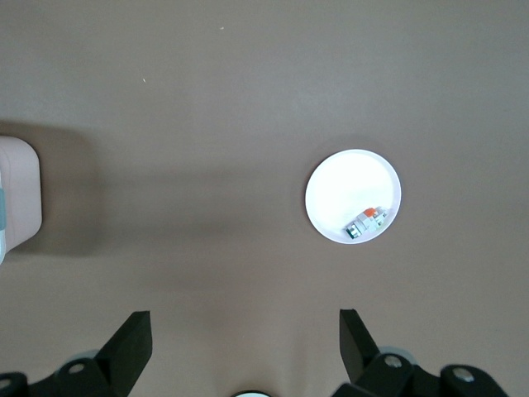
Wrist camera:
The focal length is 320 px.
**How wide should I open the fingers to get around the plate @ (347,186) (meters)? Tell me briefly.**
Edge to edge, the plate @ (347,186) spans 0.187 meters.

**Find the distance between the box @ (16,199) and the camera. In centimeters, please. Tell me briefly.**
The camera is separated from the box @ (16,199) by 52.5 centimeters.

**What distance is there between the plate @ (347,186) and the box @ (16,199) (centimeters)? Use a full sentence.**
In the real scene, the plate @ (347,186) and the box @ (16,199) are separated by 57.9 centimeters, point to point.

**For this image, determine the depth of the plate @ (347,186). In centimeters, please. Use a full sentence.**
In this image, the depth of the plate @ (347,186) is roughly 62.0 centimeters.

